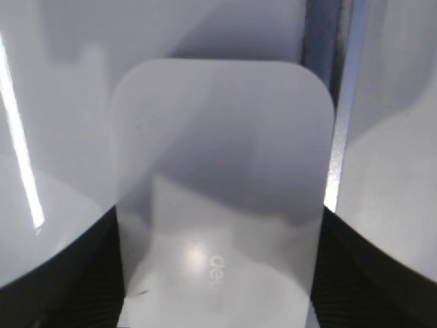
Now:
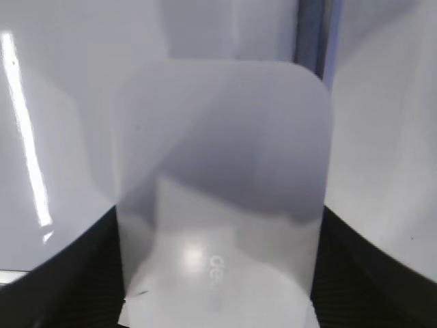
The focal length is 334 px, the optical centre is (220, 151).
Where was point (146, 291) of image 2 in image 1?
moved
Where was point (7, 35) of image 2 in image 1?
out of view
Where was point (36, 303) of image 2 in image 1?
on the gripper
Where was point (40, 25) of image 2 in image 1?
out of view
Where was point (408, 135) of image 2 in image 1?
out of view
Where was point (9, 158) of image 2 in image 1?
out of view
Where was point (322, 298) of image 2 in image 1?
on the gripper
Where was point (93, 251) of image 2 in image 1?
on the gripper
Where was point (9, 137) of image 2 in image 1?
out of view
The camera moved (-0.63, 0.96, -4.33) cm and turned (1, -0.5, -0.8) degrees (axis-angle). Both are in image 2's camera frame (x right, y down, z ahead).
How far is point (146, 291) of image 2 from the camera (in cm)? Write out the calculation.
Same point in image 1: it moved, so can't triangulate
Depth by eye ≈ 10.7 cm
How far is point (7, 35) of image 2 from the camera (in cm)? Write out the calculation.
Same point in image 1: out of view, so can't triangulate
Depth by eye ≈ 15.7 cm
